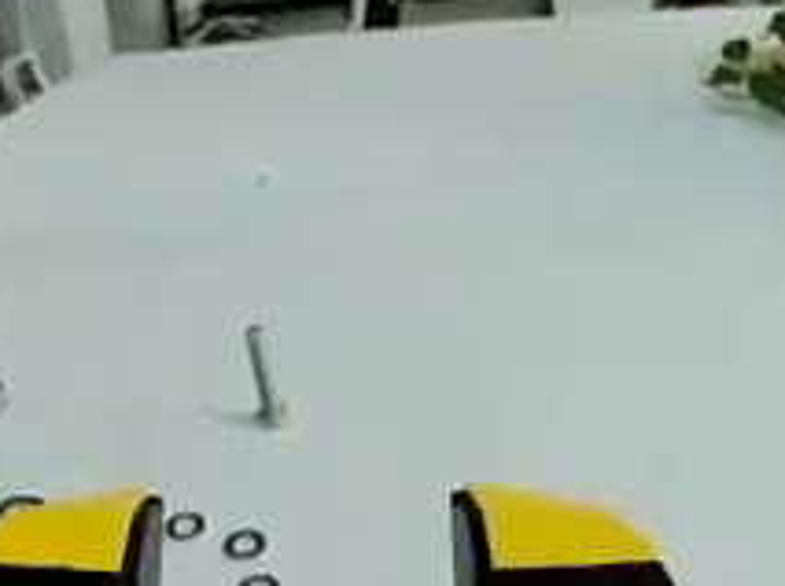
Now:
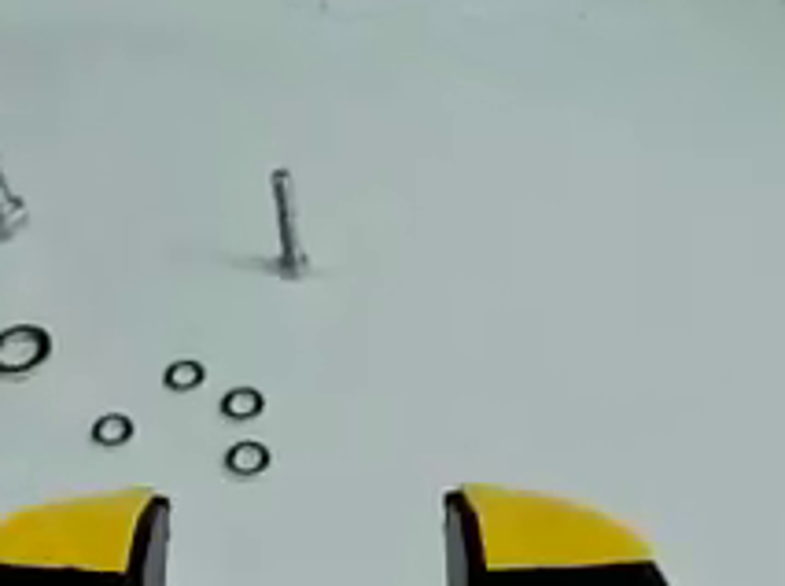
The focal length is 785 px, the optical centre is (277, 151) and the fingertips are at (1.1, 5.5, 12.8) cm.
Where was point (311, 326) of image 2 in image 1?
[297, 467]
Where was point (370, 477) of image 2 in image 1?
out of view
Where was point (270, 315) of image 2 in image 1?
[258, 462]
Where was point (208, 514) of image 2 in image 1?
out of view
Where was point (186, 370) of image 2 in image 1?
[186, 521]
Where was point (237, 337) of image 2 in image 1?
[230, 487]
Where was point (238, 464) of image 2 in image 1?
out of view
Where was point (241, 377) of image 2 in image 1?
[240, 521]
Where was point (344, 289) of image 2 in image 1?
[321, 427]
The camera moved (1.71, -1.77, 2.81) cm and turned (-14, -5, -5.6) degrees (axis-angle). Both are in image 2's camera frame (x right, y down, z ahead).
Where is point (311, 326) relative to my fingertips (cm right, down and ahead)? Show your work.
In image 1: (297, 467)
Lens distortion: too large to triangulate
Depth by eye: about 36.8 cm
Right of the camera: about 1.6 cm
Down from the camera: about 8.4 cm
Offset = (right, down, depth) - fingertips = (1.6, 8.4, 36.8) - (1.1, 5.5, 12.8) = (0.5, 2.9, 24.0) cm
Between the fingers? no
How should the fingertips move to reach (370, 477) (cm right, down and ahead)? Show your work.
In image 1: out of view, so can't triangulate
Depth by eye: about 29.4 cm
Right of the camera: about 3.7 cm
Down from the camera: about 13.1 cm
Offset = (right, down, depth) - fingertips = (3.7, 13.1, 29.4) - (1.1, 5.5, 12.8) = (2.6, 7.6, 16.6) cm
Between the fingers? no
